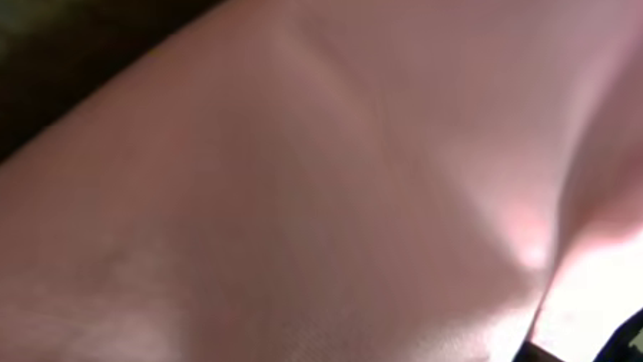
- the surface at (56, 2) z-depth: 0.04m
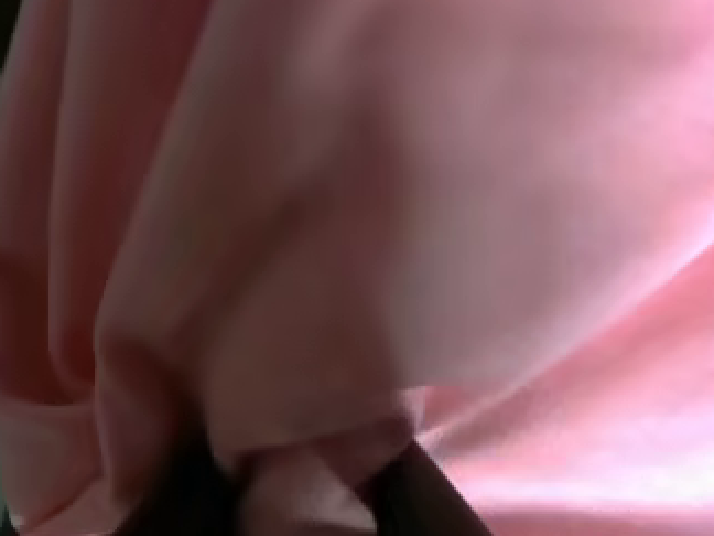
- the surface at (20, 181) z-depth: 0.08m
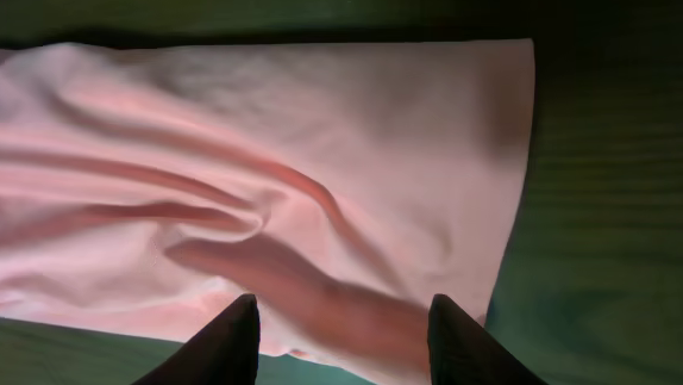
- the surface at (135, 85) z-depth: 0.16m
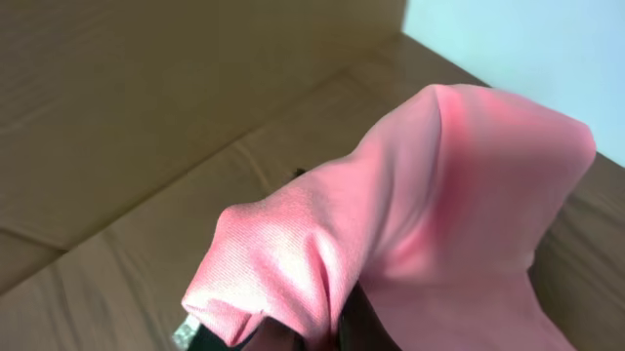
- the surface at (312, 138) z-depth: 0.44m
